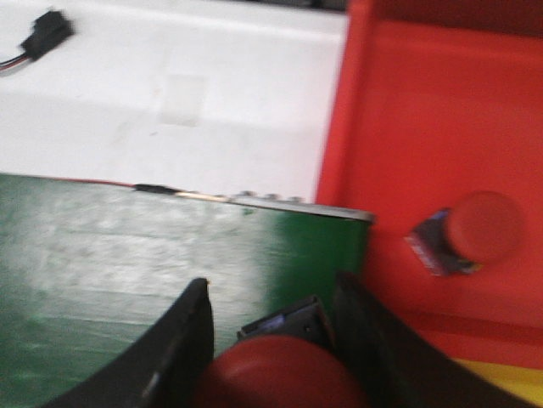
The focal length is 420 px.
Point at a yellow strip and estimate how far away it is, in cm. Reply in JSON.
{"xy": [500, 374], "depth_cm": 25.3}
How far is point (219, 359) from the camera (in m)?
0.090
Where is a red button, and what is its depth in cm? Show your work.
Location: (277, 374)
Endpoints: (207, 371), (347, 371)
Size in pixels = 347 - 207 = 140 px
Actual size: about 2.9 cm
Depth = focal length * actual size / size in pixels = 420 * 2.9 / 140 = 8.7 cm
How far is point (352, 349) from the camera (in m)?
0.095
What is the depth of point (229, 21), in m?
0.337
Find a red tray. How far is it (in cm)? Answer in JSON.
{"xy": [407, 127], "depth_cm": 30.8}
